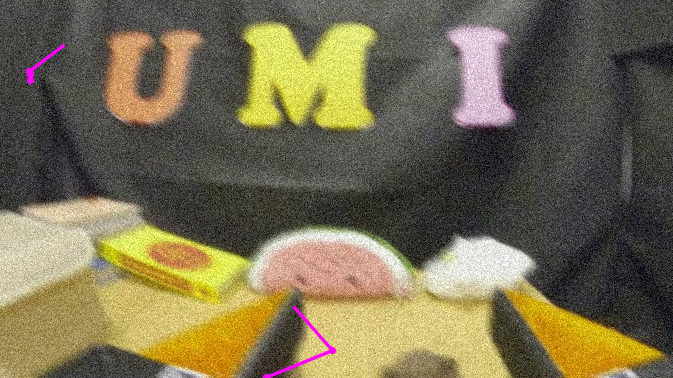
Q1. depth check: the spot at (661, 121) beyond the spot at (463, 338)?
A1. yes

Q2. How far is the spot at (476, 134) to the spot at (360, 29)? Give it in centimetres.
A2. approximately 45.1 cm

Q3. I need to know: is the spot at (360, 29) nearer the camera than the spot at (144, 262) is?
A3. no

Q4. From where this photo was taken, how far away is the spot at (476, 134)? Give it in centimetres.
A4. approximately 94.6 cm

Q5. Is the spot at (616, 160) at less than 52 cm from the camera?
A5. no

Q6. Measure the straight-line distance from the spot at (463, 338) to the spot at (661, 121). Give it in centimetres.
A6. approximately 77.4 cm

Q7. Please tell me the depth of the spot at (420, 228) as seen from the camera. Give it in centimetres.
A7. approximately 99.5 cm

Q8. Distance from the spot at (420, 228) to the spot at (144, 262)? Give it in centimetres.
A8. approximately 67.9 cm

